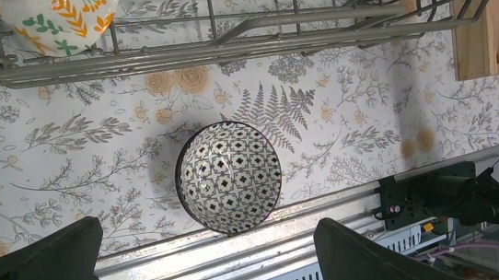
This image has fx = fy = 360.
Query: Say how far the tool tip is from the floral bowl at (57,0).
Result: I estimate 221 mm.
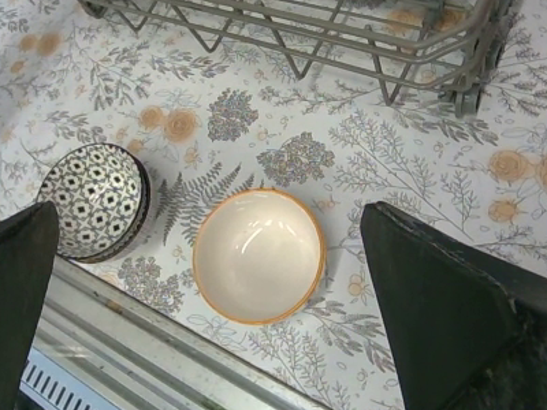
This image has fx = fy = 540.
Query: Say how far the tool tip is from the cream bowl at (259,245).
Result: I estimate 331 mm.
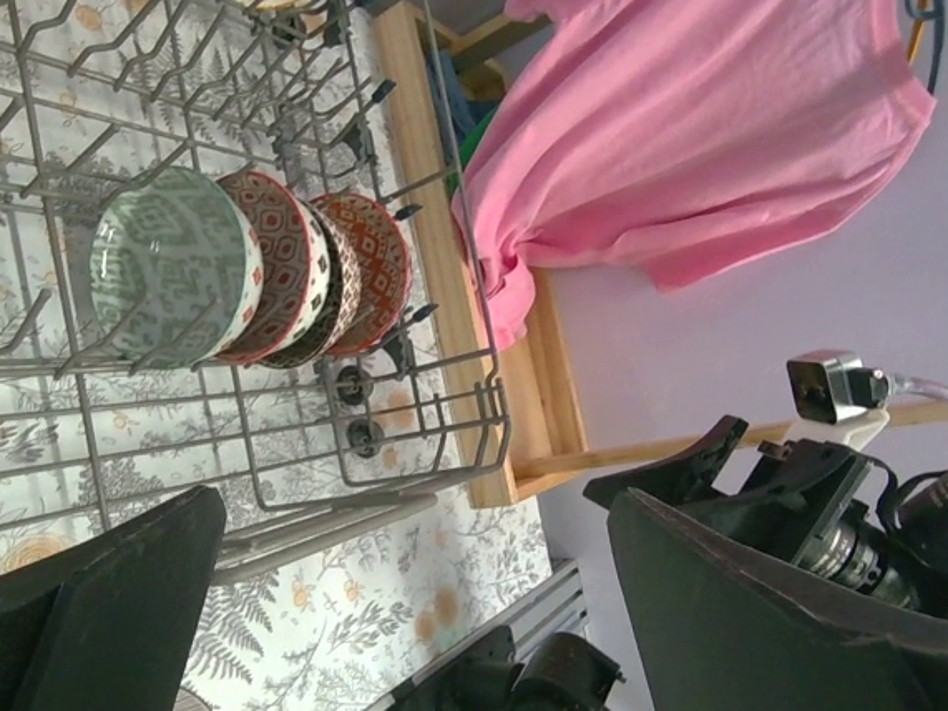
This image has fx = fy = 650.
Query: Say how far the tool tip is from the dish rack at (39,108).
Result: I estimate 411 mm.
